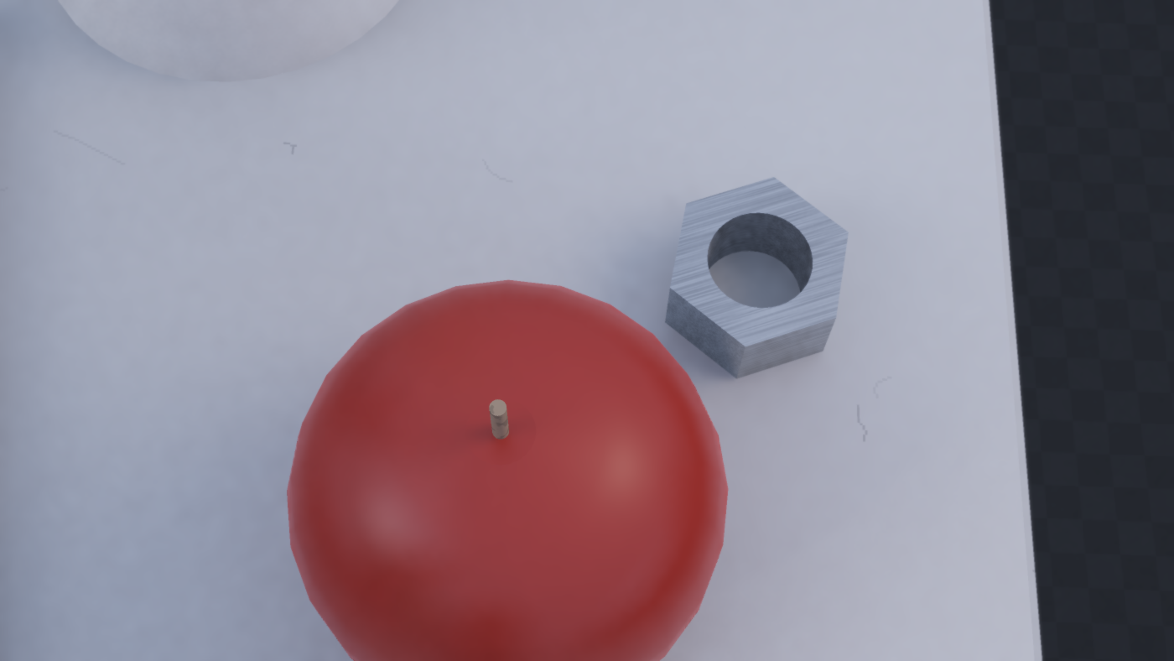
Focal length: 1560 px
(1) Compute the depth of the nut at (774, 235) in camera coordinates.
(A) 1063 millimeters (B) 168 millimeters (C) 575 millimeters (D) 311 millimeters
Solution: (D) 311 millimeters
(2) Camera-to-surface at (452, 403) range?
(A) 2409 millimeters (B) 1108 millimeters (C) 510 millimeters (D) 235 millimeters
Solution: (D) 235 millimeters
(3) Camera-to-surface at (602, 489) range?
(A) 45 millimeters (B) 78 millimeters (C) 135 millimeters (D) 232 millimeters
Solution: (D) 232 millimeters
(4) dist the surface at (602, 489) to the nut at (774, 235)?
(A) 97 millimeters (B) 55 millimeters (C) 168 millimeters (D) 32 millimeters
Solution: (A) 97 millimeters
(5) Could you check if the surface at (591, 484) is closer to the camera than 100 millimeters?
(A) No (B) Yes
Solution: (A) No
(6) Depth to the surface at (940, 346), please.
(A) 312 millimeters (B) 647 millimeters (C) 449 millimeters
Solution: (A) 312 millimeters
